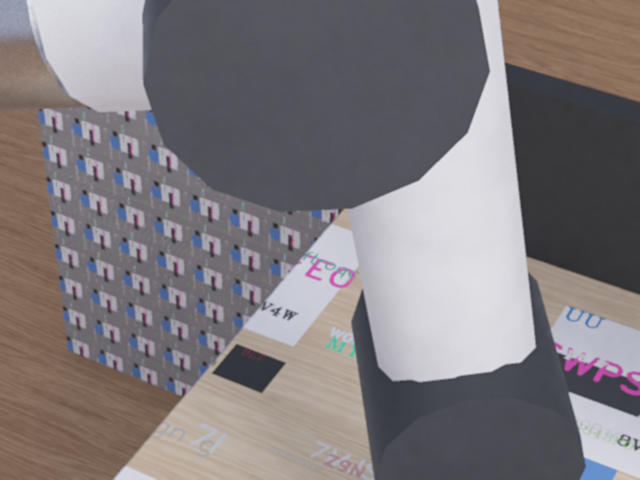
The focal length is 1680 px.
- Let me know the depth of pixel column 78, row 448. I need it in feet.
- 6.6 feet
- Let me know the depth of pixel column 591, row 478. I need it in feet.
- 3.1 feet
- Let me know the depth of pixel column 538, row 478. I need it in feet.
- 2.4 feet
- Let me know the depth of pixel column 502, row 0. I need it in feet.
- 9.2 feet
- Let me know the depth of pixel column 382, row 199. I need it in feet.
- 2.1 feet
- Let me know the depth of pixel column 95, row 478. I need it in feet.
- 6.5 feet
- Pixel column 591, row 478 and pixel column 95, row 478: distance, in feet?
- 3.8 feet
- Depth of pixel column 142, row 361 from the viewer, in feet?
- 6.8 feet
